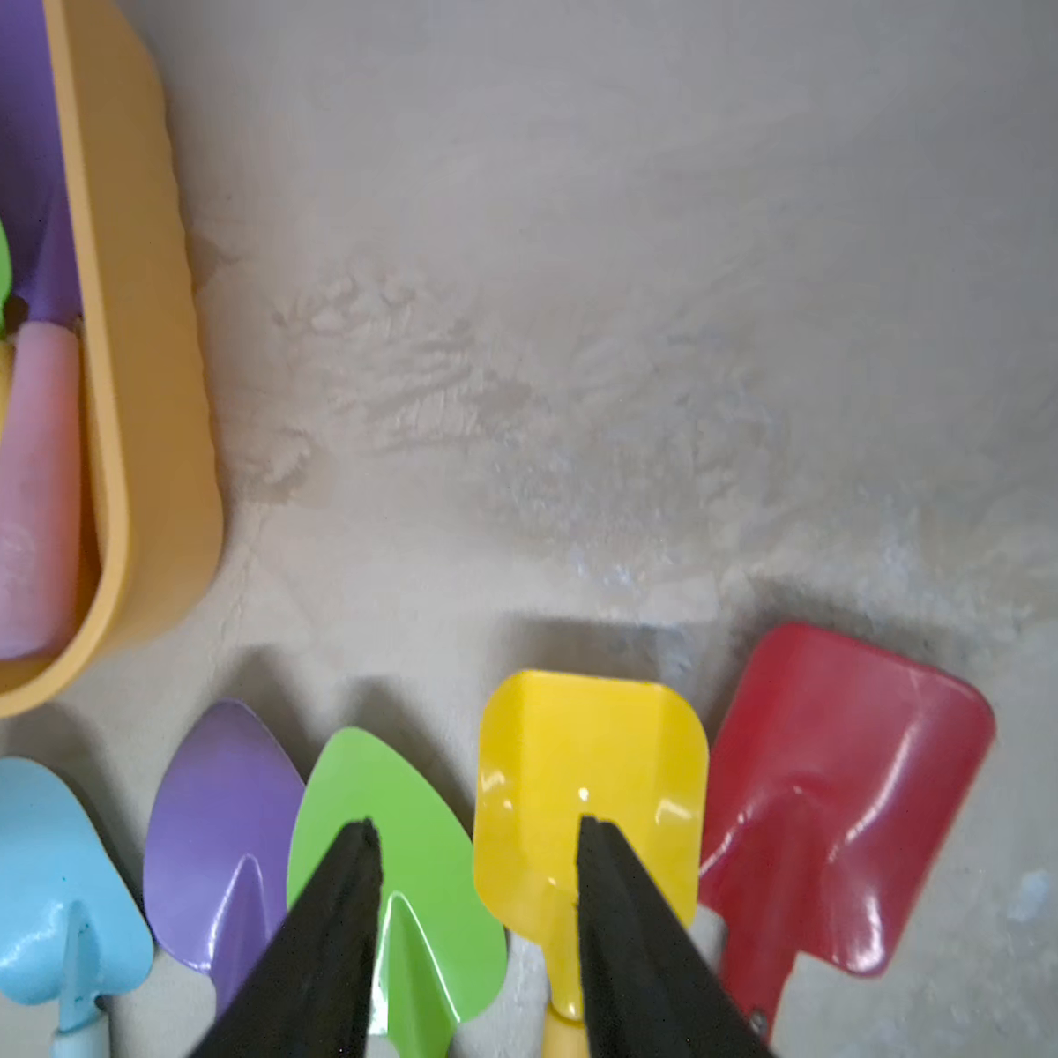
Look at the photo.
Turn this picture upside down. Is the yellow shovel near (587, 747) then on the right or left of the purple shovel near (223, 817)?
left

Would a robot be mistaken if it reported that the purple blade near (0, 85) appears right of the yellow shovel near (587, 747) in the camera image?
yes

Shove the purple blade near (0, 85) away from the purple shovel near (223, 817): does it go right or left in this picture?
left

